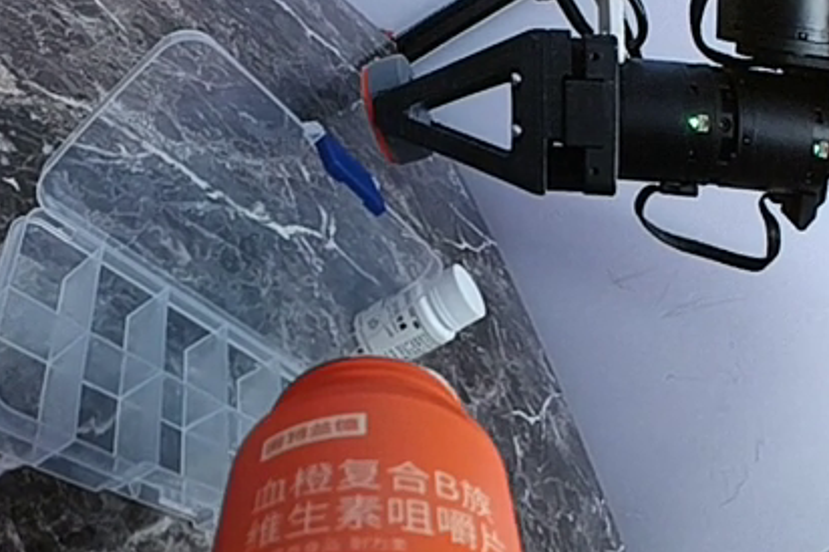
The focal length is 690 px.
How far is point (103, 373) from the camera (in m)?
0.190
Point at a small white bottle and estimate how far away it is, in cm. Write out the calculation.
Location: (401, 327)
Endpoints: (401, 292), (431, 349)
Span in pixels = √((431 − 401)² + (349 − 292)²) = 64 px
True span ≈ 3.0 cm
Depth = focal length × true span / span in pixels = 690 × 3.0 / 64 = 32.3 cm
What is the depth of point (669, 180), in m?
0.277
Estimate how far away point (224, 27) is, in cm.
37.4
